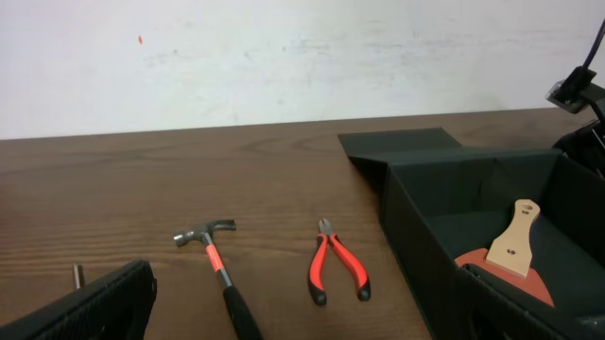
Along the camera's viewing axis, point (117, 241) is 34.5 centimeters out.
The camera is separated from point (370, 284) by 28.8 centimeters.
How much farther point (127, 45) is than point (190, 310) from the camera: 24.5 centimeters.
